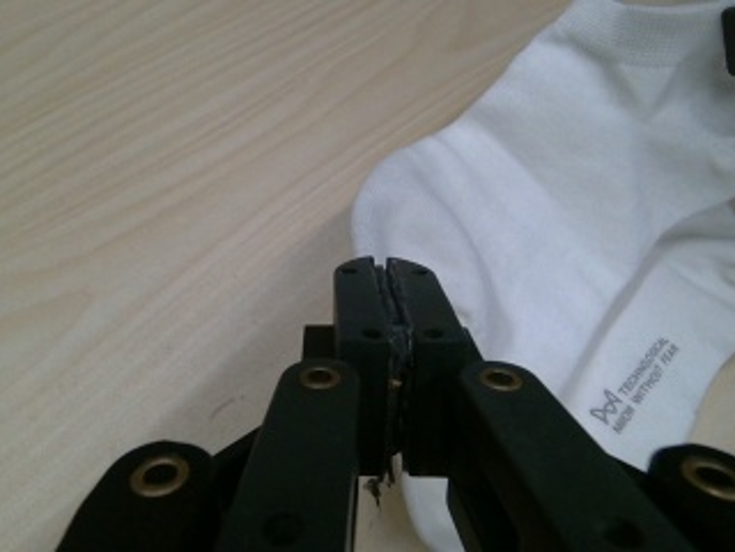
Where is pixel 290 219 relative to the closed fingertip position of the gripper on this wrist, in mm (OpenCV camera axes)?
(-32, -29, 71)

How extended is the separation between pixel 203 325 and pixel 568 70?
150 millimetres

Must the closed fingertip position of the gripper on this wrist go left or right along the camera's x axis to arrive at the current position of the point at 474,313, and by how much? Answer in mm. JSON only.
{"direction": "right", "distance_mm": 25}

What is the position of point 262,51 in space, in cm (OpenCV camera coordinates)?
(-4.9, -10.5, 22.9)

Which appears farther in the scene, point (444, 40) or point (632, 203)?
point (444, 40)

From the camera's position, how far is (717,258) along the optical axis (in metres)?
0.197

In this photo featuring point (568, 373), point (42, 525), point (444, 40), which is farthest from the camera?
point (444, 40)

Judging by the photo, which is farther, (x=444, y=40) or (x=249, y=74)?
(x=444, y=40)

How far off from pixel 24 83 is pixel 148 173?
0.244 feet

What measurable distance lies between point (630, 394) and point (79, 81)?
245 millimetres

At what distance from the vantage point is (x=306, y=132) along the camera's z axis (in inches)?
8.21

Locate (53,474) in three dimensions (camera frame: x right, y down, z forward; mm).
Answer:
(-87, 55, 132)

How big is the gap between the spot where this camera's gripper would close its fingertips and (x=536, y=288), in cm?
7.1

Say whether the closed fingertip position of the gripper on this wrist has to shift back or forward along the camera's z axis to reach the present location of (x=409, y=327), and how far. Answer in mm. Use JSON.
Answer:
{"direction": "back", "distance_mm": 35}

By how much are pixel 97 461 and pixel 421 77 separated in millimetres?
204

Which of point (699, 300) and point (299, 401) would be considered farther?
point (699, 300)

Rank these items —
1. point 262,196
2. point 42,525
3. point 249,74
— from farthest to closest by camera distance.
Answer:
point 249,74 > point 262,196 > point 42,525

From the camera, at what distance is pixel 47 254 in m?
0.164

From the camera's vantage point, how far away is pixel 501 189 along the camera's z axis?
0.171 meters

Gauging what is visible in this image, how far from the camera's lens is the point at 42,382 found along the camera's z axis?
5.64 inches

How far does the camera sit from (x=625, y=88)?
18.6cm

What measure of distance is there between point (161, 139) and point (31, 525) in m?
0.140

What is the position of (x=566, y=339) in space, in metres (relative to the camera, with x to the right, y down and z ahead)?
(0.064, 0.021, 0.165)

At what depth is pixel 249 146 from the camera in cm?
20.0

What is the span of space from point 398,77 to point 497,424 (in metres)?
0.205

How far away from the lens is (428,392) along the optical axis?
0.076m

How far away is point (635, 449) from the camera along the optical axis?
0.160 m
